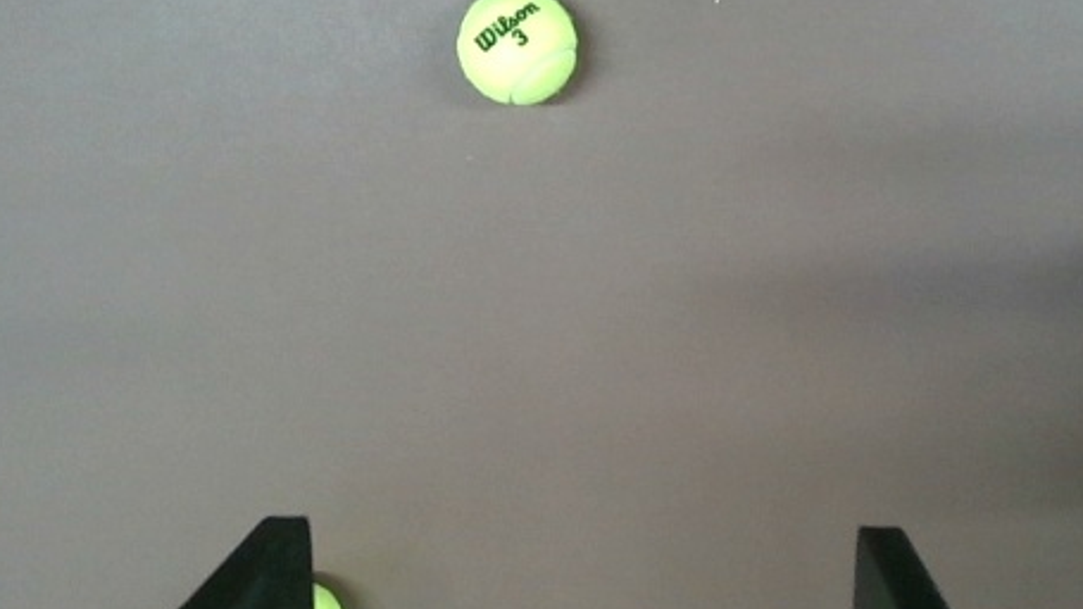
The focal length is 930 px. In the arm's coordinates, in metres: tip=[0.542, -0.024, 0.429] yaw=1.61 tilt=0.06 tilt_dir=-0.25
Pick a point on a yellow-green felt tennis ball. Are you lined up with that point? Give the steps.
Yellow-green felt tennis ball: pixel (517, 46)
Going straight down, the gripper lands at: (639, 226)
Error right in the picture: about -0.064 m
Error up in the picture: about 0.112 m
Picture right, in the arm's axes = (cos(yaw), sin(yaw)) = (cos(1.61), sin(1.61)) = (-0.039, 0.999)
Picture up, in the arm's axes = (-sin(yaw), cos(yaw)) = (-0.999, -0.039)
Move = error right * picture right + error up * picture up = -0.064 * (-0.039, 0.999) + 0.112 * (-0.999, -0.039) = (-0.109, -0.068) m
Goal = tip + move = (0.542, -0.024) + (-0.109, -0.068) = (0.433, -0.092) m
Distance to move = sqrt((-0.109)^2 + (-0.068)^2) = 0.128 m
Lined up (within 0.02 m)? 0.128 >= 0.02, so no
